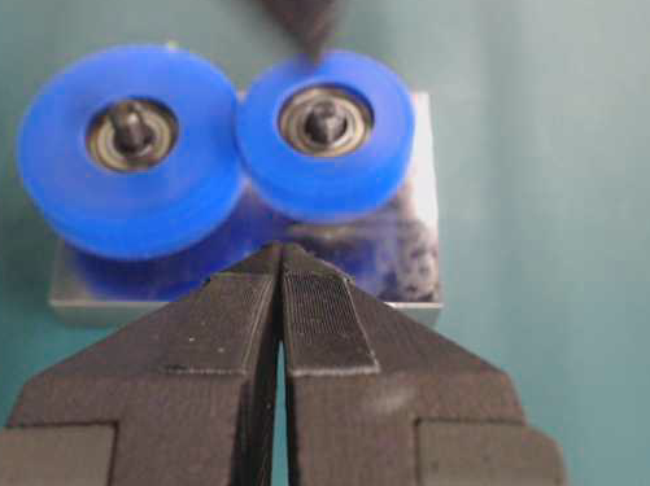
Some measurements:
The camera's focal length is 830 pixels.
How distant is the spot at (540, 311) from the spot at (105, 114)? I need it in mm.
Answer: 179
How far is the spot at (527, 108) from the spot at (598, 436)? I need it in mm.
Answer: 144
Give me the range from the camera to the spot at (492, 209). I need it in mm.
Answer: 341
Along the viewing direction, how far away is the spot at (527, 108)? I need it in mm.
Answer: 364
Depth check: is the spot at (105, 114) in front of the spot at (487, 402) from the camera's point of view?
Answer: no
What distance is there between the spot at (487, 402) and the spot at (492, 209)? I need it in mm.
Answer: 266
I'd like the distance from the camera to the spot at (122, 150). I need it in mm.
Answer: 280
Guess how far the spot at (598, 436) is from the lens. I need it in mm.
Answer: 299
